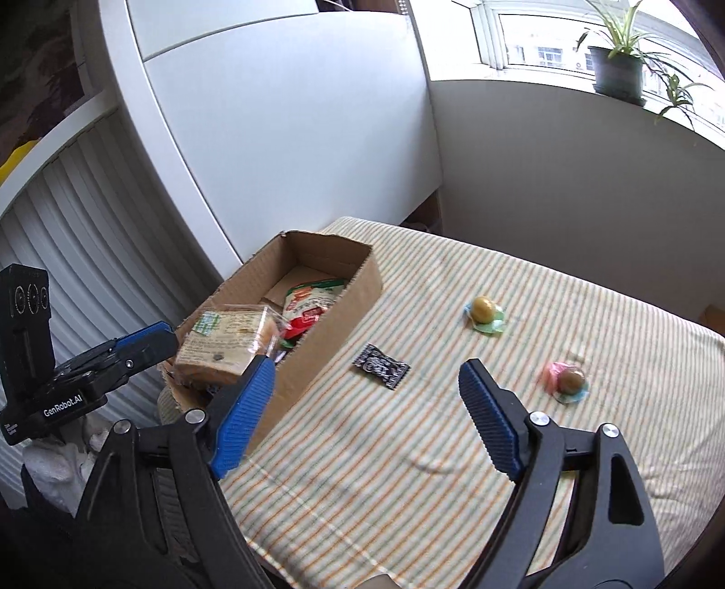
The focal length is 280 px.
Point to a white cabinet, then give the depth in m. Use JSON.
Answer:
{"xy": [289, 123], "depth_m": 0.367}

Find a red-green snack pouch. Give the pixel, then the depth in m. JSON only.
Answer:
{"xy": [313, 302], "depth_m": 0.312}

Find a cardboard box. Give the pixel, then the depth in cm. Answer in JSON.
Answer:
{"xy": [317, 344], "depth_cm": 25.5}

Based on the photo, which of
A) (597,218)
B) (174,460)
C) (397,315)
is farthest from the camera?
(597,218)

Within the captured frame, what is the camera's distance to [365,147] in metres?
0.506

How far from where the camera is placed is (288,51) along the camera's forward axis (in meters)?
0.307

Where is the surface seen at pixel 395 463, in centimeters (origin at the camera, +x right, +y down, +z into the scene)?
(2.5, 14.4, 19.4)

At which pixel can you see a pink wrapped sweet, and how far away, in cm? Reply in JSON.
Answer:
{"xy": [566, 379], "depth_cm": 18.9}

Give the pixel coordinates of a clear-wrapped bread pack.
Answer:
(227,340)

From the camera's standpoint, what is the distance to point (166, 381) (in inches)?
9.01

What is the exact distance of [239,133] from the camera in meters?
0.315

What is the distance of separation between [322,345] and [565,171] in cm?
66.3

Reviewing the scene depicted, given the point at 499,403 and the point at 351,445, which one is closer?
the point at 499,403

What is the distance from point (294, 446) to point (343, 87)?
0.544 meters

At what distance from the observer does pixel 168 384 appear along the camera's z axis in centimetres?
22.5

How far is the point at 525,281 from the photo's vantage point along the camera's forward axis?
290 mm

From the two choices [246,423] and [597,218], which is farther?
[597,218]

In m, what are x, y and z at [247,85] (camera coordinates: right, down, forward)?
(-0.164, -0.281, 0.290)

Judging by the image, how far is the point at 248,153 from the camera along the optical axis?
33.7 centimetres

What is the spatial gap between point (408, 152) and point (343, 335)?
508 millimetres

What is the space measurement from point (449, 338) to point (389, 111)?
1.637 feet

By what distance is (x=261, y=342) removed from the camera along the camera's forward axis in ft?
0.778

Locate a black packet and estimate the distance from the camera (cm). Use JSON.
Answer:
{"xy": [381, 364], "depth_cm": 25.9}
